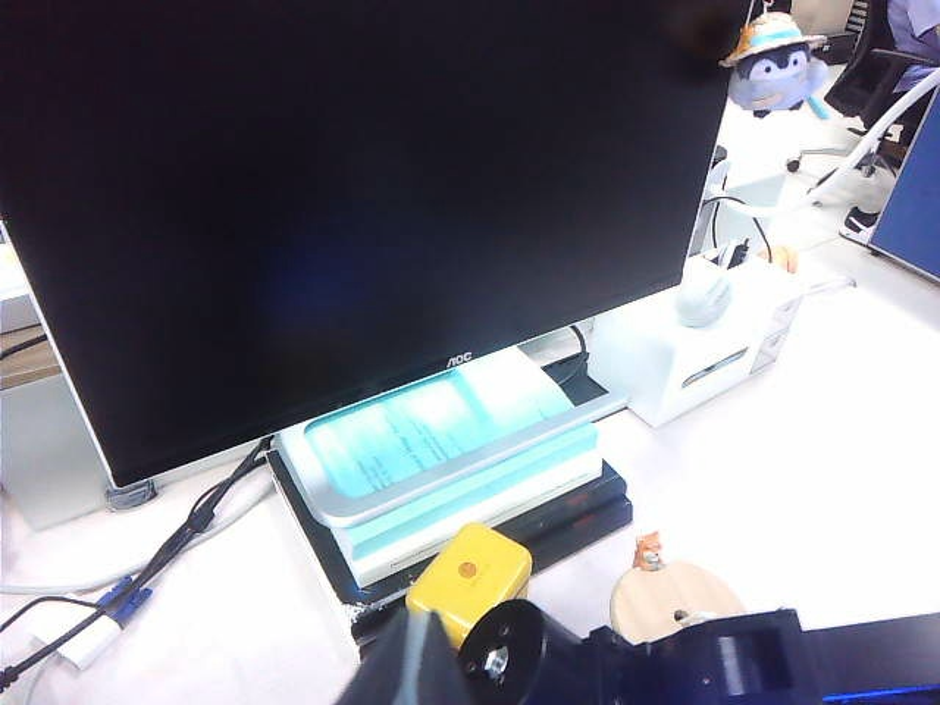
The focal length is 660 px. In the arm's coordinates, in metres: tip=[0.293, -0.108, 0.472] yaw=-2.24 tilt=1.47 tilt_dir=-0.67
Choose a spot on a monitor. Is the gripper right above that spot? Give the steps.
Monitor: pixel (353, 206)
Going straight down, the gripper lands: below the picture
Offset right in the picture ≈ -0.078 m
Offset up in the picture ≈ 0.347 m
Picture right, in the arm's axes = (cos(yaw), sin(yaw)) = (cos(-2.24), sin(-2.24)) = (-0.620, -0.784)
Picture up, in the arm's axes = (-sin(yaw), cos(yaw)) = (0.784, -0.620)
Move = offset right × picture right + offset up × picture up = -0.078 × (-0.620, -0.784) + 0.347 × (0.784, -0.620) = (0.320, -0.154) m
New position = tip + move = (0.293, -0.108) + (0.320, -0.154) = (0.613, -0.262) m
Length of the move = √(0.320² + (-0.154)²) = 0.355 m
Lined up (within 0.02 m)? 0.355 ≥ 0.02, so no
